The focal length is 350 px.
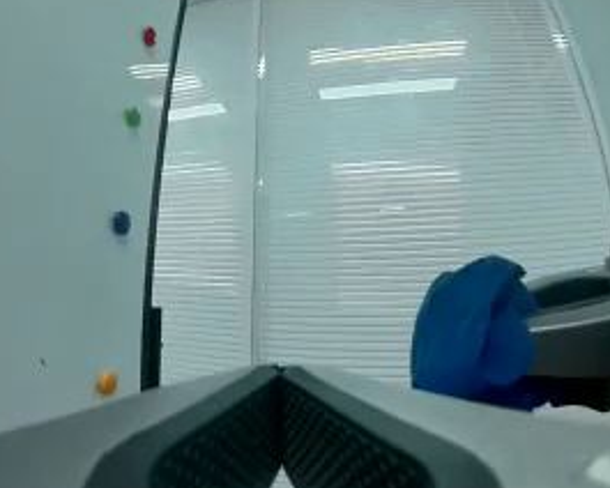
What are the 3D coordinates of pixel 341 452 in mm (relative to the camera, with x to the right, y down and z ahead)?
(10, 53, 84)

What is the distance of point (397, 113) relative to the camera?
39.79 inches

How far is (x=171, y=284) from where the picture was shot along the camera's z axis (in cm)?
105.8

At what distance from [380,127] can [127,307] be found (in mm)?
877

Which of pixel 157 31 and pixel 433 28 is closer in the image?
pixel 157 31

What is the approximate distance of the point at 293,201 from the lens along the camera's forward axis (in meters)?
1.04

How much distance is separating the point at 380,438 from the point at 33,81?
1.147ft

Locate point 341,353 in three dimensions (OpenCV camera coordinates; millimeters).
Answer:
(104, 306, 970)

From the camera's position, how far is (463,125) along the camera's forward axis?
0.97 m

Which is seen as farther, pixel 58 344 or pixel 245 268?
pixel 245 268

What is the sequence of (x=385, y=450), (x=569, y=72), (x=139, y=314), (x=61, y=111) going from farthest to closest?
(x=569, y=72)
(x=139, y=314)
(x=61, y=111)
(x=385, y=450)

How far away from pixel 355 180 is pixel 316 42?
520mm

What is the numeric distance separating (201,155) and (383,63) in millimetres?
678

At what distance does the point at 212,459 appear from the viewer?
77mm

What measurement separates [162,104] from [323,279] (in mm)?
668

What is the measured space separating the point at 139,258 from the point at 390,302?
0.72 metres

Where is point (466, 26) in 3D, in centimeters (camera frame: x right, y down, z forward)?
(56.5, -71.8, 99.1)

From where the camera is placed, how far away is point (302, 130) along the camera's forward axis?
3.455 feet

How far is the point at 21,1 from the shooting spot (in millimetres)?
197

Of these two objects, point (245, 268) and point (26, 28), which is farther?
point (245, 268)

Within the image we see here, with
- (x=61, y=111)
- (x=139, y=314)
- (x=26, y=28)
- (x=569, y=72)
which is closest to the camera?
(x=26, y=28)

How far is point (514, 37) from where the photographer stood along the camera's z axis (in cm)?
96.1

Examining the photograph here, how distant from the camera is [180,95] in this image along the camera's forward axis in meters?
1.13
